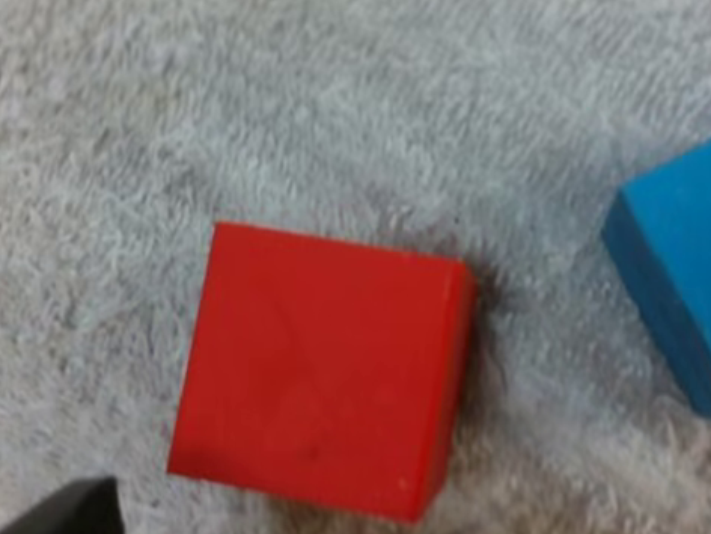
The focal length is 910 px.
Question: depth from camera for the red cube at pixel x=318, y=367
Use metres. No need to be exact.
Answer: Roughly 0.14 m.

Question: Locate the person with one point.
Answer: Not found.

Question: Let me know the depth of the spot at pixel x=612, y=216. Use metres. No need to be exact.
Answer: Roughly 0.15 m.

